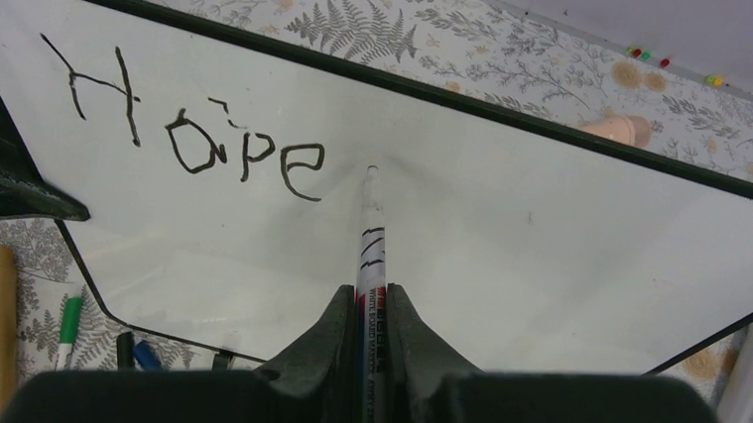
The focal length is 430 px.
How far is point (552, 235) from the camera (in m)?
0.217
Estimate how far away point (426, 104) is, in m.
0.176
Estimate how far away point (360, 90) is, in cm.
17.7
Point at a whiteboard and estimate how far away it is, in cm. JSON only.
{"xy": [574, 262], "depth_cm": 22.8}
